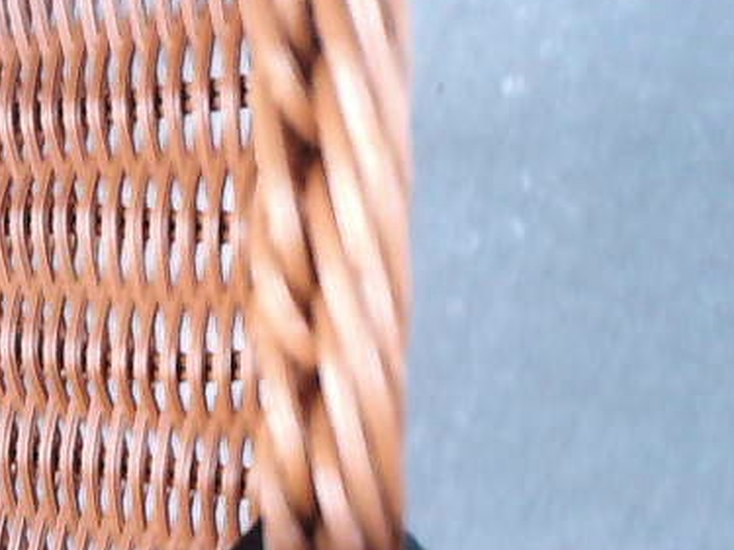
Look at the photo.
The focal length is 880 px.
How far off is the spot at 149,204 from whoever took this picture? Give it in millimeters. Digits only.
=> 192
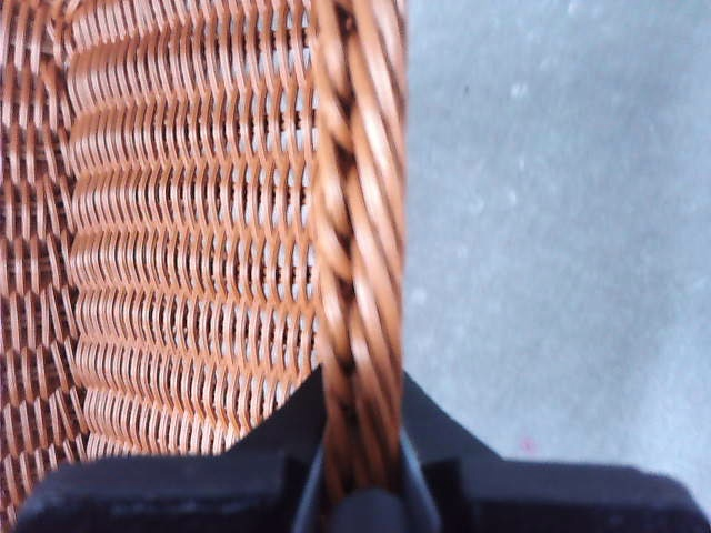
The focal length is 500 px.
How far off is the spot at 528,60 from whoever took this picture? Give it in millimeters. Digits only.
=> 398
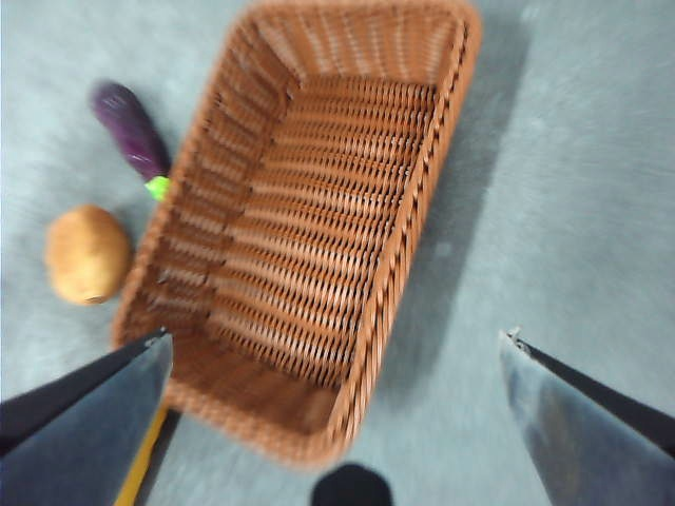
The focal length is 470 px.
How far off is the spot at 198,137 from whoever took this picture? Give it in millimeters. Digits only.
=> 336
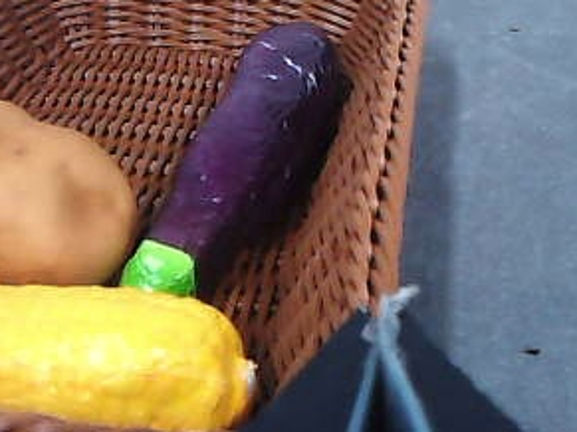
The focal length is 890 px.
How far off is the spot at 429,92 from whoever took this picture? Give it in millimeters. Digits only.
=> 417
